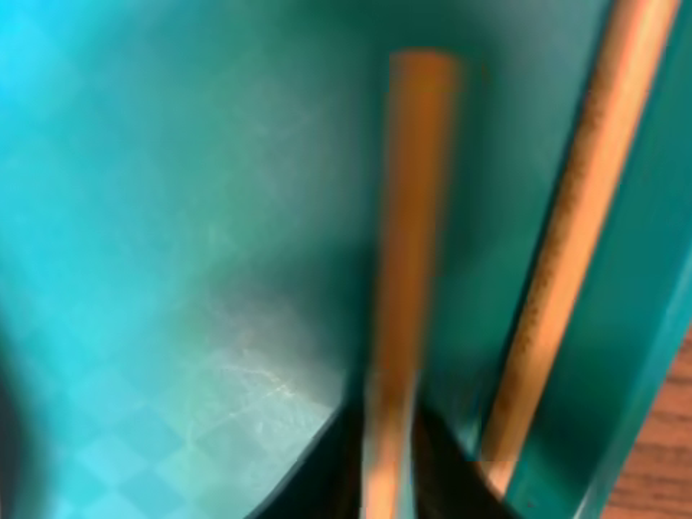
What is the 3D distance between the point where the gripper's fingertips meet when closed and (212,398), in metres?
0.036

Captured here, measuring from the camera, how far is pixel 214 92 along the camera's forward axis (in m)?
0.078

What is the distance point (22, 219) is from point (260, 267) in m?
0.044

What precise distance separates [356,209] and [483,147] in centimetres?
2.3

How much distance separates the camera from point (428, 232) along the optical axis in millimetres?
79

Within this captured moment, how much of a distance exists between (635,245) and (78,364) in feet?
0.353

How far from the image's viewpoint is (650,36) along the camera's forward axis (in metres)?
0.062

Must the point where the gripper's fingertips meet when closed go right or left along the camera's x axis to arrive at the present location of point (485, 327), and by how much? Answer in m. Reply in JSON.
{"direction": "right", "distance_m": 0.018}

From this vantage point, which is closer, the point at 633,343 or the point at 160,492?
the point at 633,343

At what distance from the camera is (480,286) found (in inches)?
3.24

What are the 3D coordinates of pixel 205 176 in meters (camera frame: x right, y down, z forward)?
(-0.024, -0.014, 0.083)

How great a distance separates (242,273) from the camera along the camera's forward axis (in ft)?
0.292

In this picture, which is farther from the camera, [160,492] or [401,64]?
[160,492]

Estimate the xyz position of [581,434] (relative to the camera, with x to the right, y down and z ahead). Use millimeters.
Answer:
(42, 31, 80)

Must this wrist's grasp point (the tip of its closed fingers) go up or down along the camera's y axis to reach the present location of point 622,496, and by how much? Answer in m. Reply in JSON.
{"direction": "down", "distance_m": 0.019}

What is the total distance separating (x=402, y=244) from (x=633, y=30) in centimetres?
4.6

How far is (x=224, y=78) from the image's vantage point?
0.252ft

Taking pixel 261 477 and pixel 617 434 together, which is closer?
pixel 617 434

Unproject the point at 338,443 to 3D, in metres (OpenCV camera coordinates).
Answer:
(-0.001, 0.029, 0.075)

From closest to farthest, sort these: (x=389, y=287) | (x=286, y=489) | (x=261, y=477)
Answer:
1. (x=286, y=489)
2. (x=389, y=287)
3. (x=261, y=477)

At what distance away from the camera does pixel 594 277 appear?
7.6 cm

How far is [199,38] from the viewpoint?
0.246ft

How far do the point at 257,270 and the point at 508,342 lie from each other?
4.9 centimetres

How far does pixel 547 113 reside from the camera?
70mm

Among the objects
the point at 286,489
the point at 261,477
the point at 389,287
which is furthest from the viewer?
the point at 261,477

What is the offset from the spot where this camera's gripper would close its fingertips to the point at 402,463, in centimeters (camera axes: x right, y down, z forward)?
(0.4, 0.8, 0.2)

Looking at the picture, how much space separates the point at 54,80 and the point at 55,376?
0.060 m
